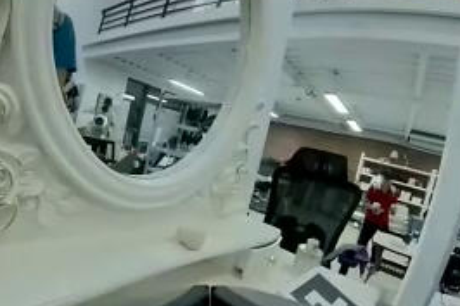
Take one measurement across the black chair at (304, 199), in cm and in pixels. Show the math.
True size ≈ 48.1 cm
Opposite edges: (270, 193), (355, 210)
Apparent size = √((355 − 270)² + (210 − 193)²) = 87 px
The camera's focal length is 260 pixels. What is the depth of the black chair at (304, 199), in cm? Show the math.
Depth = focal length × true size / apparent size = 260 × 48.1 / 87 = 143.7 cm
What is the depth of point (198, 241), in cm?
44.5
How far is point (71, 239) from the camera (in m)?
0.36
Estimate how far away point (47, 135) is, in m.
0.30
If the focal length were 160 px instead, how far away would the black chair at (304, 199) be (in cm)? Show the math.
Depth = focal length × true size / apparent size = 160 × 48.1 / 87 = 88.5 cm
